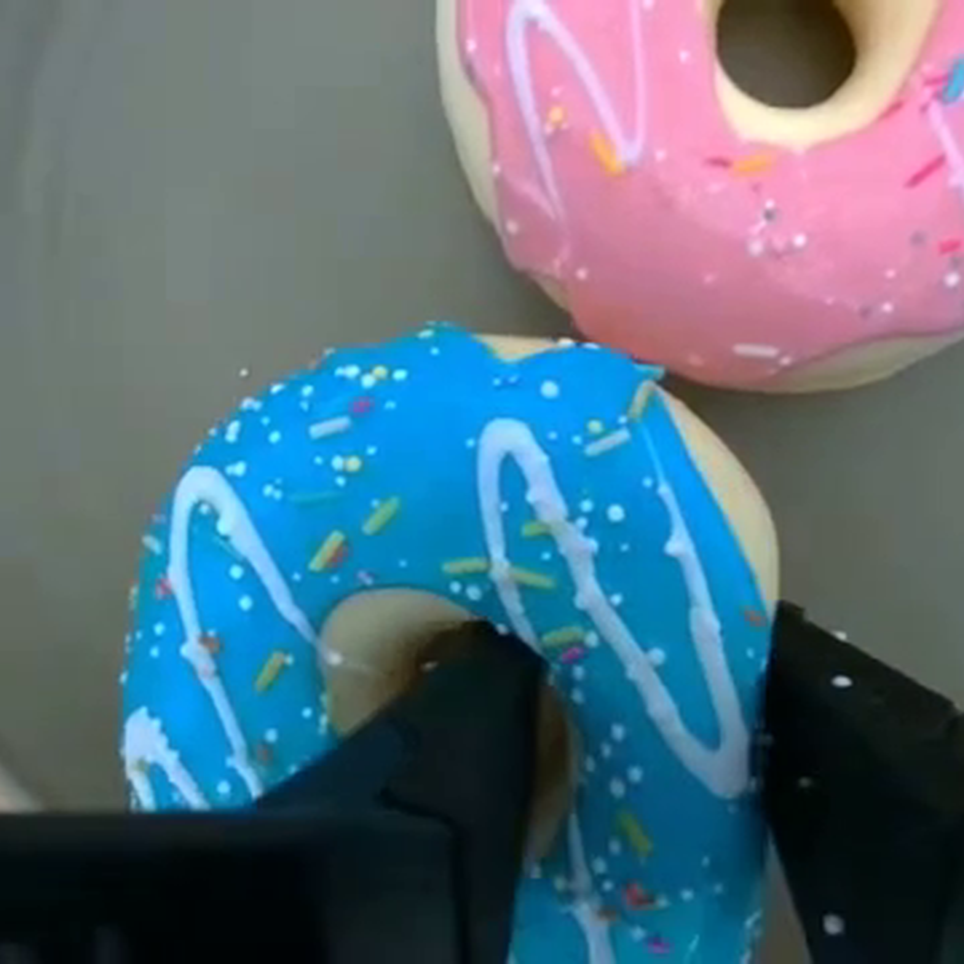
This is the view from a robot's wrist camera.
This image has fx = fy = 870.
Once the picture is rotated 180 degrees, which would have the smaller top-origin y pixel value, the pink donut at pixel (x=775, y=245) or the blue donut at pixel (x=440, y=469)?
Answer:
the blue donut
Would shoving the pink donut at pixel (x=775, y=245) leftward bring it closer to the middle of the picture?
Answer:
yes
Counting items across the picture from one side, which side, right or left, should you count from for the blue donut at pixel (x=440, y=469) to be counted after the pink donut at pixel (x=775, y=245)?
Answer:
right
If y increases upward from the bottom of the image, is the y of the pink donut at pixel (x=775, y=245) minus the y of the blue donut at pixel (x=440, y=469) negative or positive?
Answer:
positive
